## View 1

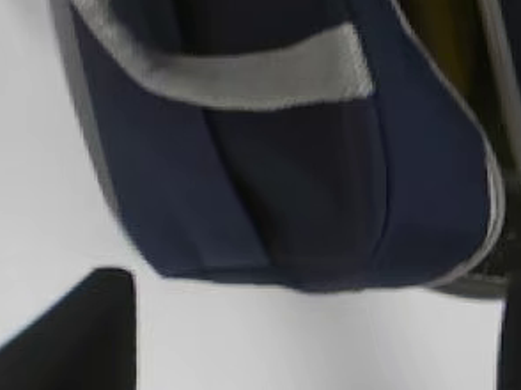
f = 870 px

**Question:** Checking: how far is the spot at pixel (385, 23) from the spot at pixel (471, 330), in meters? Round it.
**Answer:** 0.31

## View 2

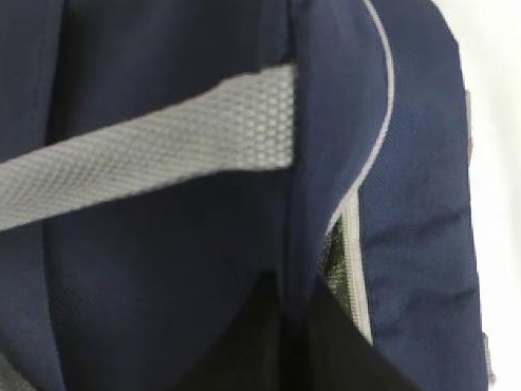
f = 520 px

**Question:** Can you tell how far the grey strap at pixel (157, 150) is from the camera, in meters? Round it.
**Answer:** 0.11

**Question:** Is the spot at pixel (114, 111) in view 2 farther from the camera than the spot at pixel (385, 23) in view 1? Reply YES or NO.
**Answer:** NO

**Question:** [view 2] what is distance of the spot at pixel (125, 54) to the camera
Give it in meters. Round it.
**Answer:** 0.13

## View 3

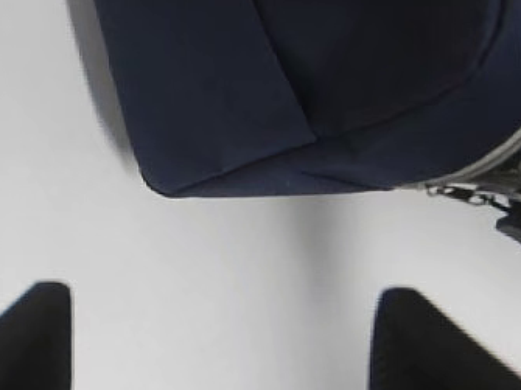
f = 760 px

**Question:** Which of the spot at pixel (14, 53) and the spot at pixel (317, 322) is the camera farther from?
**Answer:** spot at pixel (317, 322)

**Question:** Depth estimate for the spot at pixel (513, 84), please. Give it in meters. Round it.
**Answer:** 0.19

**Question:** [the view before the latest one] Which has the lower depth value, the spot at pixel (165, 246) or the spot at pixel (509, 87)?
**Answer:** spot at pixel (165, 246)

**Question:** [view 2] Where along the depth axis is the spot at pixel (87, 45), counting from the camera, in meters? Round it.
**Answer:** 0.13

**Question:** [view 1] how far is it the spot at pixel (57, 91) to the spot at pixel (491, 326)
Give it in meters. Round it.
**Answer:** 0.27

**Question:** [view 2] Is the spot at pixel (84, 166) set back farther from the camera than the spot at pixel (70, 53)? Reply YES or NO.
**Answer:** NO

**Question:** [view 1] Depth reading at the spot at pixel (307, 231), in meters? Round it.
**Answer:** 0.25

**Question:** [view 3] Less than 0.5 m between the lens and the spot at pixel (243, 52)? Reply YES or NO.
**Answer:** YES

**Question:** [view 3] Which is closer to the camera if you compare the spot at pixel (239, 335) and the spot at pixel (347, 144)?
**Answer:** spot at pixel (347, 144)

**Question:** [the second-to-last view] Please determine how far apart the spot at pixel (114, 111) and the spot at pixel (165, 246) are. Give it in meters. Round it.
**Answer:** 0.04

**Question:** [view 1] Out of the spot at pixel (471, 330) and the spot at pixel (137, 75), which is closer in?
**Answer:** spot at pixel (137, 75)

